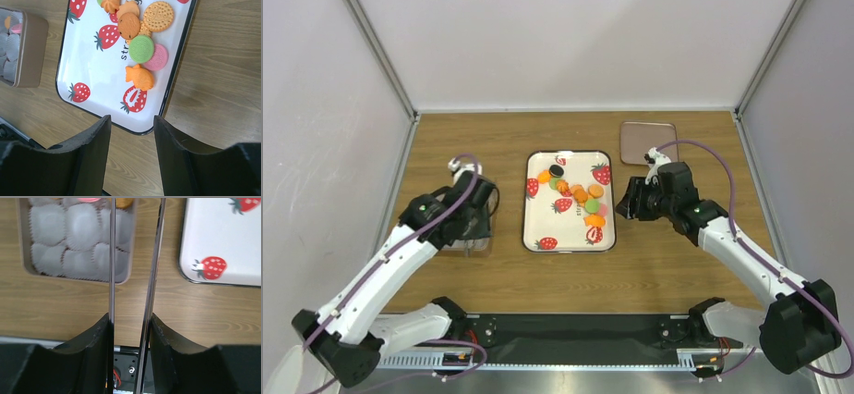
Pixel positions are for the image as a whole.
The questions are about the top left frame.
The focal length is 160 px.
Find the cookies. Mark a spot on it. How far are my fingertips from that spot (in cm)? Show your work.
Where the fingertips would meet: at (131, 117), depth ≈ 14.9 cm
Cookies: at (141, 48), depth ≈ 25.9 cm
Ahead = object depth - fingertip depth = 25.9 - 14.9 = 11.0 cm
Right of the fingertips ≈ 1.6 cm
Down from the fingertips ≈ -9.9 cm
Straight-line distance = sqrt(ahead^2 + right^2 + down^2) = sqrt(11.0^2 + 1.6^2 + (-9.9)^2) = 14.9 cm
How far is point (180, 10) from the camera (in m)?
0.242
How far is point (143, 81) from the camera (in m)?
0.262
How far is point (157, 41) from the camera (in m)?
0.262
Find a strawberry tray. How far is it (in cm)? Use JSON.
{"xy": [94, 75], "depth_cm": 33.5}
